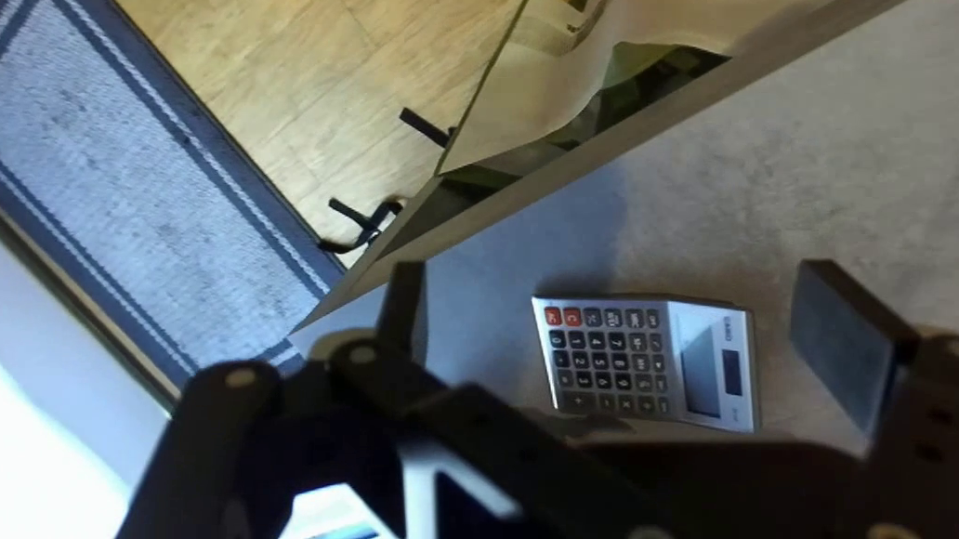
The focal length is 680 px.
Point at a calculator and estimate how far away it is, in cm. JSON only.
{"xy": [650, 356], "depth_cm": 45.9}
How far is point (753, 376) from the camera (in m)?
0.43
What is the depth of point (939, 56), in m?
0.35
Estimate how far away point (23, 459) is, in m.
1.60
